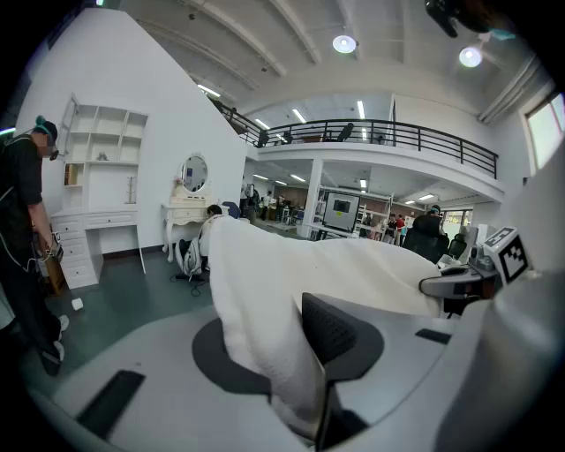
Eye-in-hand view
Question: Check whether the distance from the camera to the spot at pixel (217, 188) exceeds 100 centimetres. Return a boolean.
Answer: true

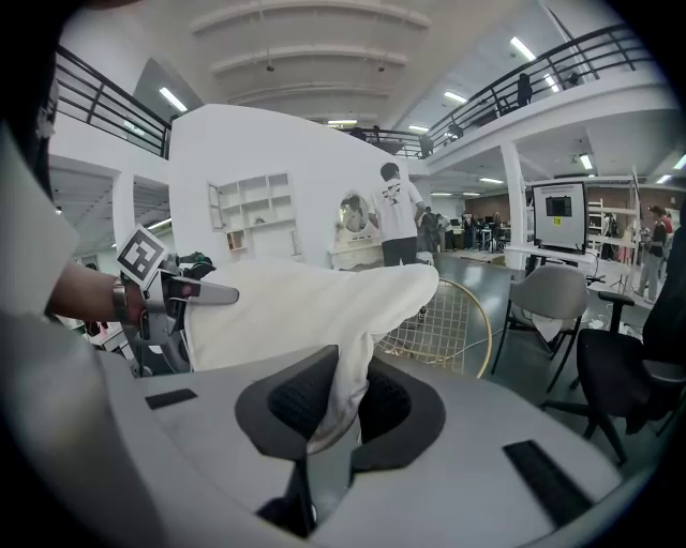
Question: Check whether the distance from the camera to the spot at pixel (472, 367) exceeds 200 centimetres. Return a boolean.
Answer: false

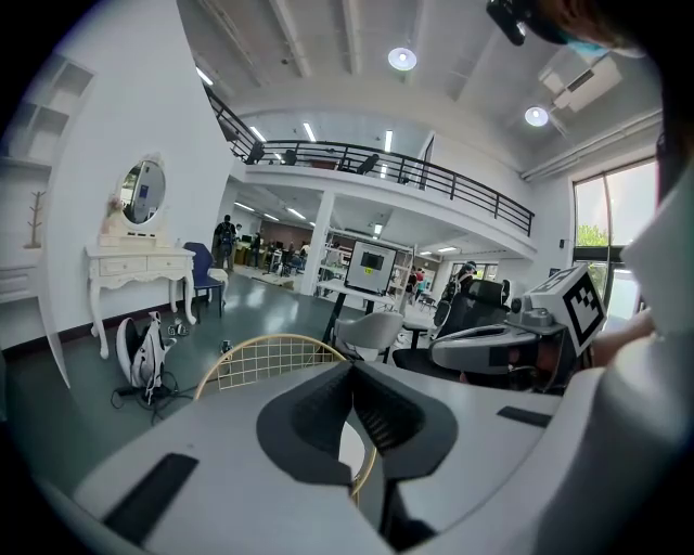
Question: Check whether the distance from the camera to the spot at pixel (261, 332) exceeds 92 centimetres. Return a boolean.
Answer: true

